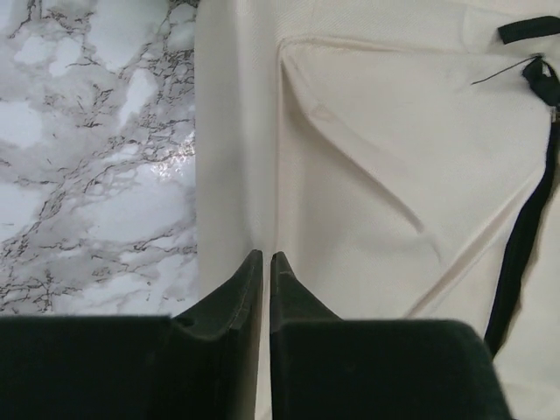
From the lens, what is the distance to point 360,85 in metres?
0.20

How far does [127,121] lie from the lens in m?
0.24

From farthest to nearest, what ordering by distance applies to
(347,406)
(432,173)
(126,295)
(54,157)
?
1. (126,295)
2. (54,157)
3. (432,173)
4. (347,406)

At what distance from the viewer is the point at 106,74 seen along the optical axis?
0.747 ft

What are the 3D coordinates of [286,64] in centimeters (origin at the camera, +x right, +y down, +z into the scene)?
(0.2, -8.5, 19.3)

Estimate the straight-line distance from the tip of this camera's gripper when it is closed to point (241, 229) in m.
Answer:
0.06

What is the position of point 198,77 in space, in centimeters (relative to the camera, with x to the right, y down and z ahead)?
(-5.5, -9.0, 22.4)

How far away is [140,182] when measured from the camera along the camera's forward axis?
0.25 metres

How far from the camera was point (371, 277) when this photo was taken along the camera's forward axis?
214 mm

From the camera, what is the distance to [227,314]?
79mm

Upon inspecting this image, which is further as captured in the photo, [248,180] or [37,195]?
[37,195]

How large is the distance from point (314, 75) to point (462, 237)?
13.5 cm

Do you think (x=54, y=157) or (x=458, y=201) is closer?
(x=458, y=201)

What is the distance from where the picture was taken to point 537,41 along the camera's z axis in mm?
201

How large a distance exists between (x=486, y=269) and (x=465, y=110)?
0.11 meters

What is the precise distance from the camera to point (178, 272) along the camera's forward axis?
27.1 cm

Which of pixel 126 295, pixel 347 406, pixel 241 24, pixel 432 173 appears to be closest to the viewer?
pixel 347 406

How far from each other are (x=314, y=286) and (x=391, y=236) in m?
0.06

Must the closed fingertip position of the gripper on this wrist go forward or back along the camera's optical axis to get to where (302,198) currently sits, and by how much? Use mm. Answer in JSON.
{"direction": "forward", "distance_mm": 54}

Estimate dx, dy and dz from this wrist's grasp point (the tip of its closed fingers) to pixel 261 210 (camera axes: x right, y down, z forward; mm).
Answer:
(-6, -21, 45)

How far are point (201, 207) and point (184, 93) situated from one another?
0.08 metres

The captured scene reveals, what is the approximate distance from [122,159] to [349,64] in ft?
0.55

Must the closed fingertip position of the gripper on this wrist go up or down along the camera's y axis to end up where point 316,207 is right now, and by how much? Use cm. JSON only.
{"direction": "up", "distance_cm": 2.3}

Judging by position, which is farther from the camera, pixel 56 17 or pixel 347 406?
pixel 56 17

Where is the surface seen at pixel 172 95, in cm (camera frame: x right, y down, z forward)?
(-7.5, -8.2, 23.5)

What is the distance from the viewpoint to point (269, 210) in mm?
197

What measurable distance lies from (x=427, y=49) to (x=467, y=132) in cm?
5.4
